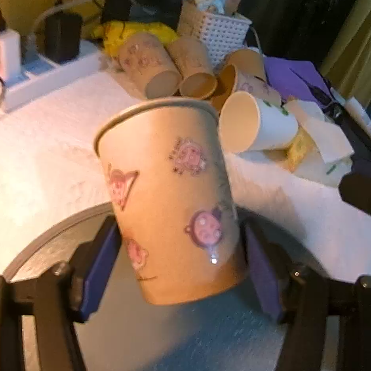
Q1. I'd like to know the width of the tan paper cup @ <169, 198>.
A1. 0.053 meters

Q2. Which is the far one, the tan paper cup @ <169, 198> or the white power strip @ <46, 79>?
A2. The white power strip

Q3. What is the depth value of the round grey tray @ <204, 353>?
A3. 0.133 meters

